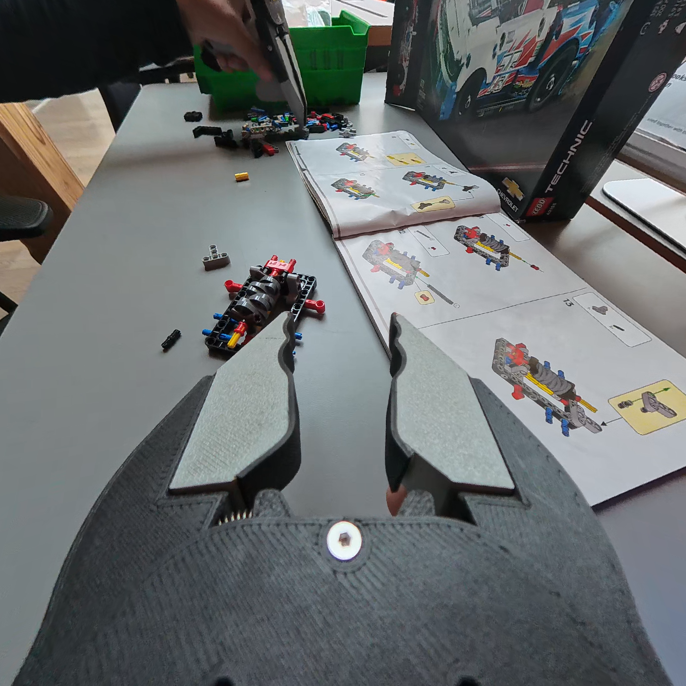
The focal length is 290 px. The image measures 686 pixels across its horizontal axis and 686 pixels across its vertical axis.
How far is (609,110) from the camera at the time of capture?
0.768 ft

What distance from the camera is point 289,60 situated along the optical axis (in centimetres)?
40.5

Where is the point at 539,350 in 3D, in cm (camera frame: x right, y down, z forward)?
(14.2, 0.6, 20.8)

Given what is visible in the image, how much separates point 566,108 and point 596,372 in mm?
223

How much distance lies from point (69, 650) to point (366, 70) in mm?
972

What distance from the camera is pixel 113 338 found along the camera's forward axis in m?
0.217

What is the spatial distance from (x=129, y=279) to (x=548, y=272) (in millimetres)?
374

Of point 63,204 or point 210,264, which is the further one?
point 63,204

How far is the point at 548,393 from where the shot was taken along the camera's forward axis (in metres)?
0.188

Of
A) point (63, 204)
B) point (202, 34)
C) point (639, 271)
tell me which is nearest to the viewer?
point (639, 271)

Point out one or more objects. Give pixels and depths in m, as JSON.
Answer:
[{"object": "open instruction booklet", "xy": [445, 259], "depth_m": 0.267}, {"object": "partly built black frame assembly", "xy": [267, 301], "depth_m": 0.205}, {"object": "black pin", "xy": [170, 339], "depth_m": 0.210}, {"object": "grey T-piece", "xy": [216, 258], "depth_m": 0.266}]

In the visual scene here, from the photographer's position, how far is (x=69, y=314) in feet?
0.757

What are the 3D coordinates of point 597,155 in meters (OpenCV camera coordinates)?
(0.233, -0.171, 0.263)

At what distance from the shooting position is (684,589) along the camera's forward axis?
132 millimetres

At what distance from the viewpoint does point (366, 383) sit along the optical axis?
0.642ft

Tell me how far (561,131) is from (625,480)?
276 millimetres

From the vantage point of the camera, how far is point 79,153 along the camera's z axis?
79.15 inches

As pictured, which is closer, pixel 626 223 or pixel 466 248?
pixel 466 248
